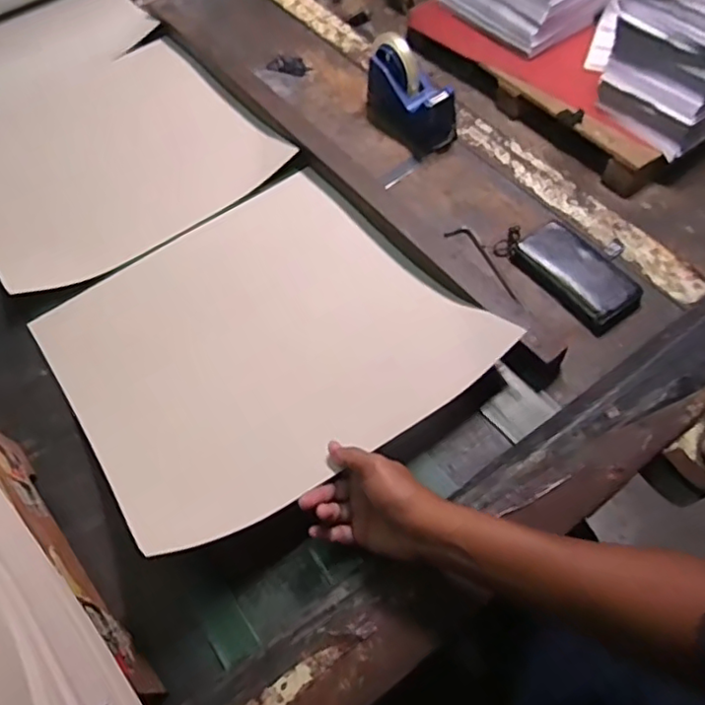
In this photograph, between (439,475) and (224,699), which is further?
(439,475)

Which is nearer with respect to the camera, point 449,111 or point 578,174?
point 449,111

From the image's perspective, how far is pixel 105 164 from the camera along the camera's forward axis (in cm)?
98.2

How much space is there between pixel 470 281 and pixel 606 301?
166mm

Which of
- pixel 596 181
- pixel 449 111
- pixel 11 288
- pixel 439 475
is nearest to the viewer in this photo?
pixel 439 475

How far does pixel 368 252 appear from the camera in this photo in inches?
32.11

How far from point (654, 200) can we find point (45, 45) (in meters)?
1.759

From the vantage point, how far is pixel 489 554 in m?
0.498

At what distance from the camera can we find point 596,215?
839 mm

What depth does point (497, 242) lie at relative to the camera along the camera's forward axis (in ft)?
2.680

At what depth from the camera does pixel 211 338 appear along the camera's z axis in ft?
2.625

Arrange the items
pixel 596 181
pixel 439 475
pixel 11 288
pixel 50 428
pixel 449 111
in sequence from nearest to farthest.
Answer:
pixel 439 475
pixel 50 428
pixel 11 288
pixel 449 111
pixel 596 181

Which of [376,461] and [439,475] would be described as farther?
[439,475]

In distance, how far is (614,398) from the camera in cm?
66.4

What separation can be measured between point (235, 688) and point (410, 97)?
80.3cm

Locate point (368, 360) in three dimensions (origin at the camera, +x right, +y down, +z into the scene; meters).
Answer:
(0.020, 0.010, 0.775)

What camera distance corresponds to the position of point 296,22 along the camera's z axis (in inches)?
45.14

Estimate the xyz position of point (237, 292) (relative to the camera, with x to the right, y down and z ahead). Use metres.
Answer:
(-0.156, -0.081, 0.819)

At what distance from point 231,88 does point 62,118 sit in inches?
11.85

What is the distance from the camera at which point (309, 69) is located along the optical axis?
41.94 inches

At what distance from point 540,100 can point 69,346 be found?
6.028ft

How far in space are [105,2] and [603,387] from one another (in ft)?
3.897

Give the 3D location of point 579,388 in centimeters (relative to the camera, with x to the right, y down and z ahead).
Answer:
(26.2, 4.2, 70.0)
